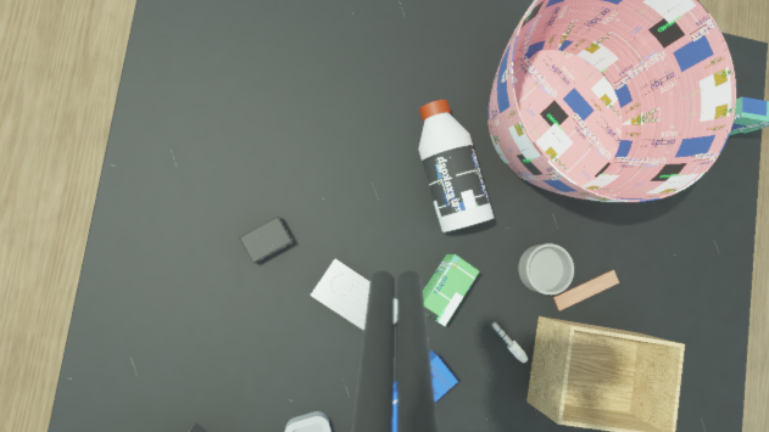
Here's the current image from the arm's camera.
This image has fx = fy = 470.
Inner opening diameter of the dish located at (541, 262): 2 in
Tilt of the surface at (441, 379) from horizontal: 0°
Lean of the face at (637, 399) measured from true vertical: 0°
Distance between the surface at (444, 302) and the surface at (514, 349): 4 in
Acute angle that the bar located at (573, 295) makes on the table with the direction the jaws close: 23°
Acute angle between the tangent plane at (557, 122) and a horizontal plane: 0°
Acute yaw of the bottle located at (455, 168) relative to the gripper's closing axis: 74°
